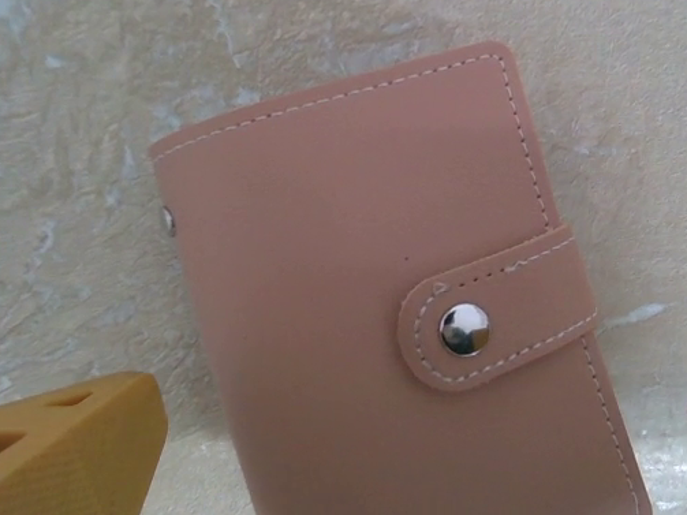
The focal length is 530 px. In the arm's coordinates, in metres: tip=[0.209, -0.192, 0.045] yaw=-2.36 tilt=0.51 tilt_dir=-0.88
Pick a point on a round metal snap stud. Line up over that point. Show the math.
Round metal snap stud: at (463, 324)
Going straight down, the gripper lands at: (421, 389)
Offset right in the picture ≈ 0.007 m
Offset up in the picture ≈ 0.013 m
Picture right, in the arm's axes = (cos(yaw), sin(yaw)) = (cos(-2.36), sin(-2.36)) = (-0.710, -0.704)
Picture up, in the arm's axes = (-sin(yaw), cos(yaw)) = (0.704, -0.710)
Move = offset right × picture right + offset up × picture up = 0.007 × (-0.710, -0.704) + 0.013 × (0.704, -0.710) = (0.004, -0.014) m
New position = tip + move = (0.209, -0.192) + (0.004, -0.014) = (0.213, -0.206) m
Length of the move = √(0.004² + (-0.014)²) = 0.015 m
Lined up already (within 0.02 m)? 0.015 < 0.02, so yes
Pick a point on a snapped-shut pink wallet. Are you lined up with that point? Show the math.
Snapped-shut pink wallet: at (392, 299)
Going straight down, the gripper lands at: (421, 389)
Offset right in the picture ≈ -0.005 m
Offset up in the picture ≈ 0.016 m
Picture right, in the arm's axes = (cos(yaw), sin(yaw)) = (cos(-2.36), sin(-2.36)) = (-0.710, -0.704)
Picture up, in the arm's axes = (-sin(yaw), cos(yaw)) = (0.704, -0.710)
Move = offset right × picture right + offset up × picture up = -0.005 × (-0.710, -0.704) + 0.016 × (0.704, -0.710) = (0.015, -0.008) m
New position = tip + move = (0.209, -0.192) + (0.015, -0.008) = (0.224, -0.200) m
Length of the move = √(0.015² + (-0.008)²) = 0.017 m
Lined up (within 0.02 m)? 0.017 < 0.02, so yes
